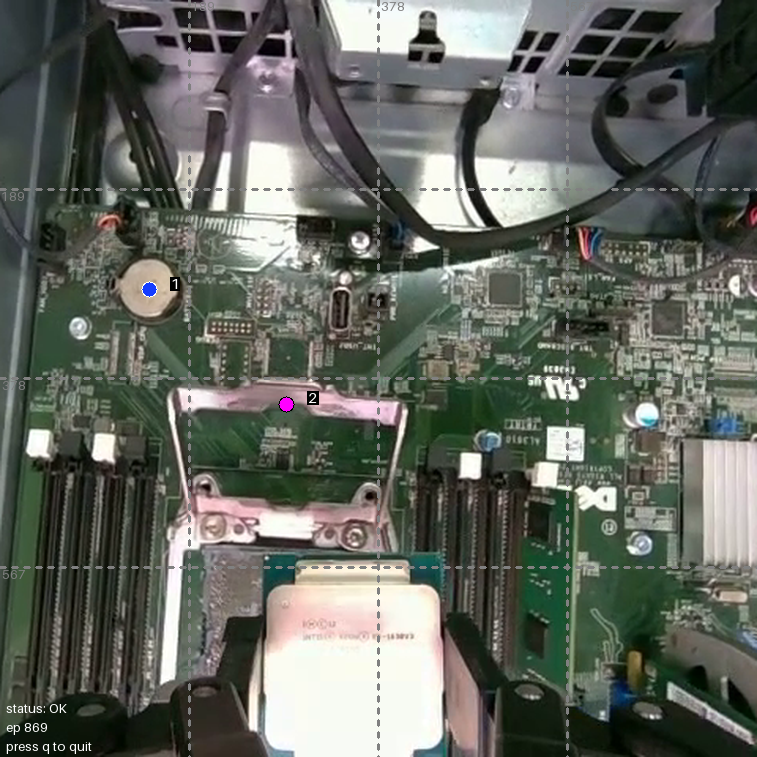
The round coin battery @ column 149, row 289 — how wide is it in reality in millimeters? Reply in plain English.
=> The breadth of the round coin battery @ column 149, row 289 is about 23 mm.
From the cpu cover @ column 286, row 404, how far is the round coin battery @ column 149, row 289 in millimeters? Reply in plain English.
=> The real-world distance between the cpu cover @ column 286, row 404 and the round coin battery @ column 149, row 289 is approximately 60 mm.
